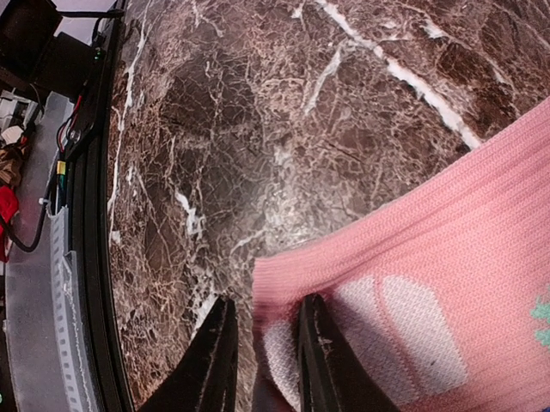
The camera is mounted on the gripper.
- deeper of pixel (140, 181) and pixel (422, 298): pixel (140, 181)
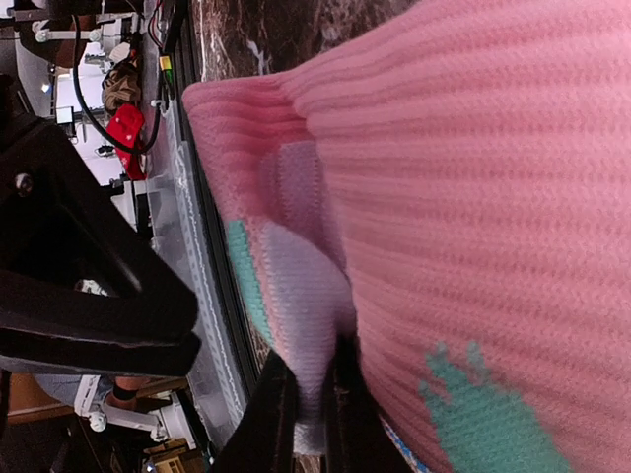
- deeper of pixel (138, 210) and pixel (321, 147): pixel (138, 210)
